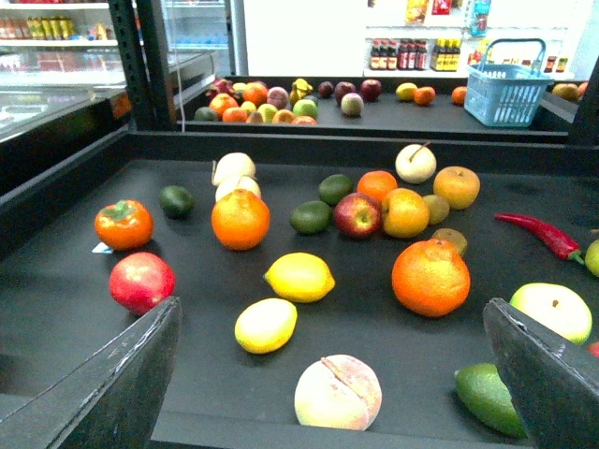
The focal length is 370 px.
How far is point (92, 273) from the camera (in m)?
0.599
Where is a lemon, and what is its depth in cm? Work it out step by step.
Position in the image: (299, 277)
Edge pixels: (282, 256), (319, 299)
Apparent span = √((319 - 282)² + (299 - 256)²) = 57 px
Actual span ≈ 8.2 cm
Depth = focal length · actual span / apparent span = 370 · 8.2 / 57 = 53.2 cm
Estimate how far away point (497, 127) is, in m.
1.263
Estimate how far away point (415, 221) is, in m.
0.643
